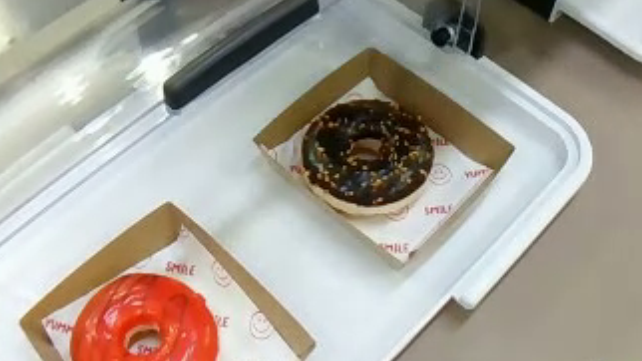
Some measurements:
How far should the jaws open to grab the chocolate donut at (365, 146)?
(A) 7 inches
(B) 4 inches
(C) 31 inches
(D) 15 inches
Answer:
B
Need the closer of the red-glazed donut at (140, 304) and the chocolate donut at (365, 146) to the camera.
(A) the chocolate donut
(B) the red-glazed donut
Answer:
B
